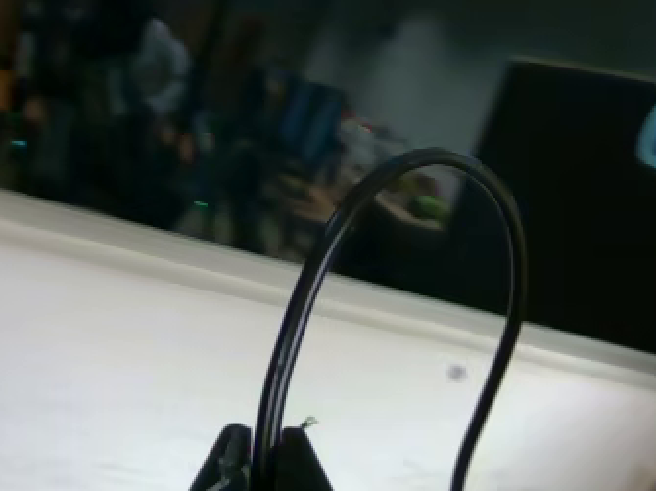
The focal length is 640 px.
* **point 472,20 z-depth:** 26in
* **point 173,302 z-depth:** 23in
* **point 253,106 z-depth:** 24in
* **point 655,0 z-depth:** 28in
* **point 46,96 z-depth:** 22in
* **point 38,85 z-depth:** 21in
